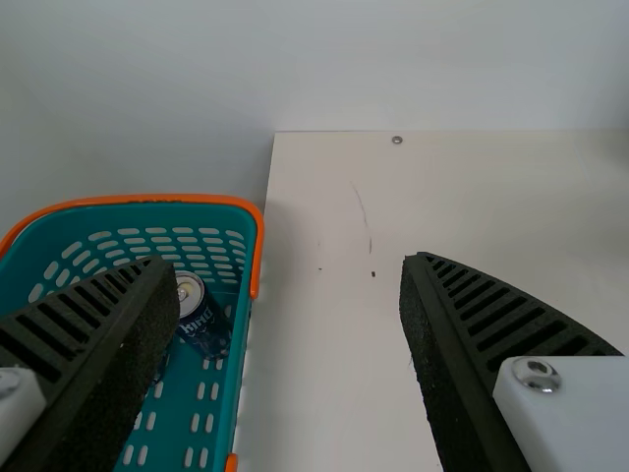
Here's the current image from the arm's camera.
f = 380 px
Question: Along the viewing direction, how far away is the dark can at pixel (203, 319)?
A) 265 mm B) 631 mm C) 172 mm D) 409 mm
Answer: D)

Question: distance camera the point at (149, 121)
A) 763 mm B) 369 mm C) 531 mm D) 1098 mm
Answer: C)

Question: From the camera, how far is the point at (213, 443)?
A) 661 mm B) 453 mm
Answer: B)

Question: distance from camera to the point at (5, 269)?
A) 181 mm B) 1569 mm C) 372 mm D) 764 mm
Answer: C)

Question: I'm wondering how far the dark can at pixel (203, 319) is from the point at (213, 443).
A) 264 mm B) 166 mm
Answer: B)

